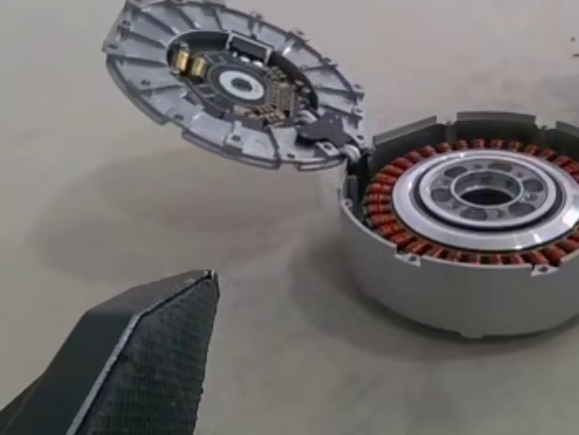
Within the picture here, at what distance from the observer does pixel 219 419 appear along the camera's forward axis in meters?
0.164

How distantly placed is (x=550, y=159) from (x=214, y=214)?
0.121m

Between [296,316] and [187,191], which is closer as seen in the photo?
[296,316]

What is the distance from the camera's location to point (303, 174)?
0.260 metres

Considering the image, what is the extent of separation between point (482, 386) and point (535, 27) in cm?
29.1

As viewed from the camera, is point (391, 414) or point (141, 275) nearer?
point (391, 414)

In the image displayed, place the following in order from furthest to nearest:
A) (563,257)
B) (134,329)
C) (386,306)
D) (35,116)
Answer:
(35,116) > (386,306) > (563,257) > (134,329)

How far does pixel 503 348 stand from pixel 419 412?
0.106 feet

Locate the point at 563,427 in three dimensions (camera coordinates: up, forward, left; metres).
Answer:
(-0.051, 0.147, -0.066)

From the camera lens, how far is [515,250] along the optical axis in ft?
0.564

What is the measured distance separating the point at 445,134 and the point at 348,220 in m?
0.065

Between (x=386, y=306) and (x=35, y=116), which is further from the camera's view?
(x=35, y=116)

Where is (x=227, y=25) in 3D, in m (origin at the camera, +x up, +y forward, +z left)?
(0.068, 0.237, 0.021)

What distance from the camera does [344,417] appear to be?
0.522 ft

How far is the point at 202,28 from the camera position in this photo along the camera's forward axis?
0.230 meters

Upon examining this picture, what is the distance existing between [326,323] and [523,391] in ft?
0.194

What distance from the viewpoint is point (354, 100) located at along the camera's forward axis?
234mm

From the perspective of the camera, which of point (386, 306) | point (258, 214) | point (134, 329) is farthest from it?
point (258, 214)

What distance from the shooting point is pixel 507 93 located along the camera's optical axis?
1.005 ft

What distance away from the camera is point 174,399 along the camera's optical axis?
8.5 centimetres

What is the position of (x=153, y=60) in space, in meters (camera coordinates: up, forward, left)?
(0.048, 0.204, 0.041)

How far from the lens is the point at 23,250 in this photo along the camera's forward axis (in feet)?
0.782

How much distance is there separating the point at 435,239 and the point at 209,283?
9.6 cm
